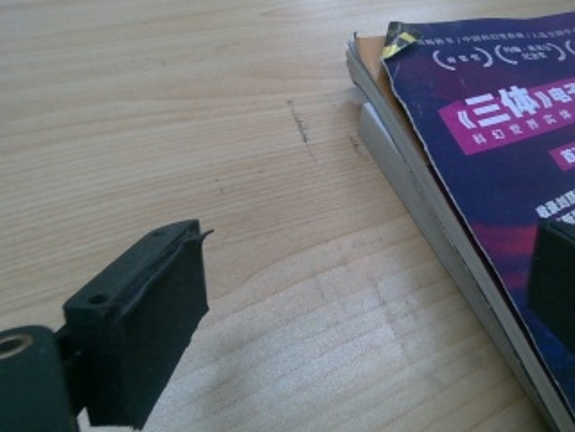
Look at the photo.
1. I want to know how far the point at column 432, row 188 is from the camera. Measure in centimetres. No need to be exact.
Looks like 13 cm.
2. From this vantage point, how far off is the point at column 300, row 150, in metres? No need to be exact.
Around 0.18 m.
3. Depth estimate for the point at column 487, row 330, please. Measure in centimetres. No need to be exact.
About 13 cm from the camera.
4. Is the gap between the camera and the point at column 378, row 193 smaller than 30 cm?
yes
